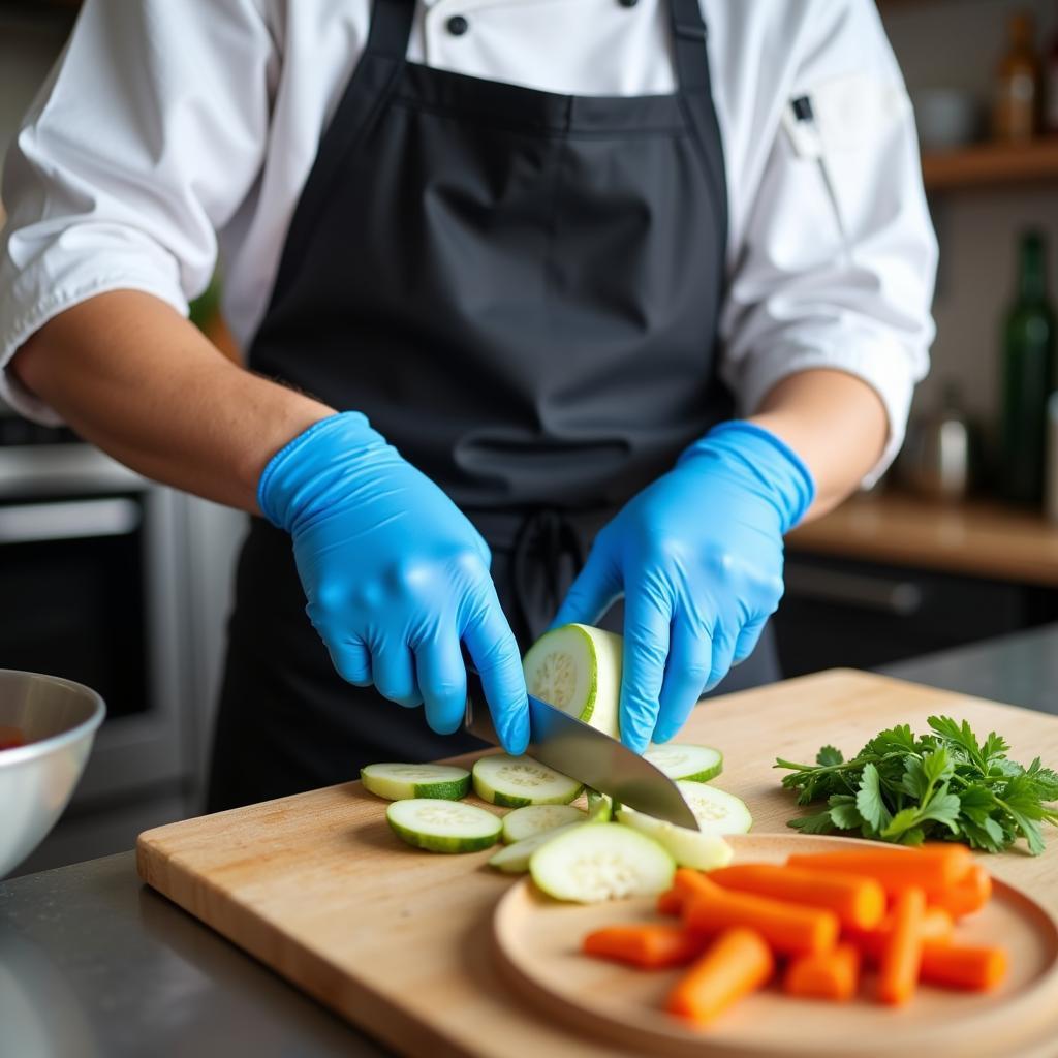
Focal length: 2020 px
will need to grip the blue nitrile glove seen at x=394, y=577, how wide is it
Measure in inches. 4.0 inches
Is it the green glass bottle seen at x=1027, y=377 or the orange carrot seen at x=896, y=866 that's larger? the green glass bottle
How much distance separates the camera from the cucumber slice seen at x=601, y=865? Measure in inches. 36.9 inches
Say the depth of the orange carrot seen at x=896, y=866. Measure in inches. 35.7 inches
gripper aperture needed for the green glass bottle seen at x=1027, y=377? Measure in inches. 2.5 inches
Width across the orange carrot seen at x=896, y=866, please. Measure in inches. 0.8 inches
Tell me how long the carrot stick seen at x=810, y=889 is, end to end. Measure in inches. 3.0 inches
Give the true size of the cucumber slice seen at x=601, y=865 along its longest axis. Measure in inches. 2.7 inches
